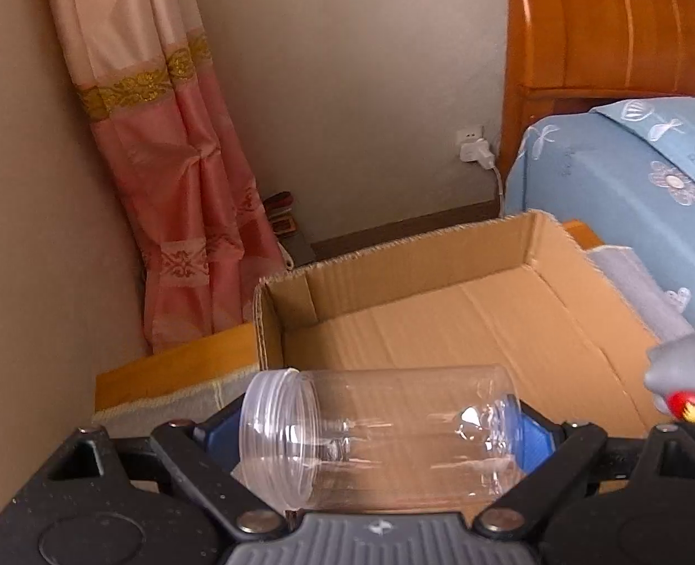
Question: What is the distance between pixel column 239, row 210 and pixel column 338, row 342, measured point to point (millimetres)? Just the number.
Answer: 538

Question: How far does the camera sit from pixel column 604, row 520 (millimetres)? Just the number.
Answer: 49

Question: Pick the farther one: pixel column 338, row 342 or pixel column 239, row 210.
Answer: pixel column 239, row 210

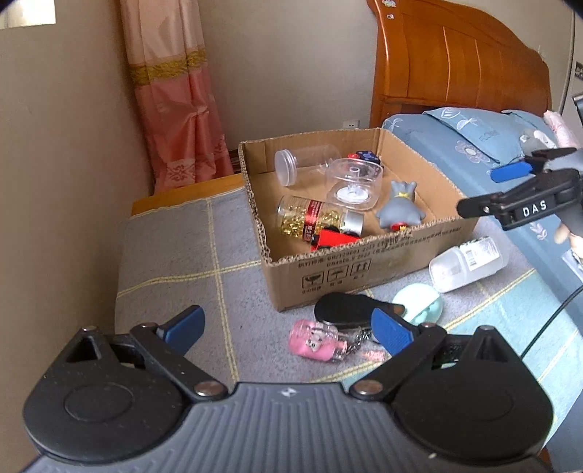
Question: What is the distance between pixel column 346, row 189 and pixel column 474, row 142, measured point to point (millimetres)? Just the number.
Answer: 819

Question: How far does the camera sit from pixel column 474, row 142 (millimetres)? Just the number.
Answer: 792

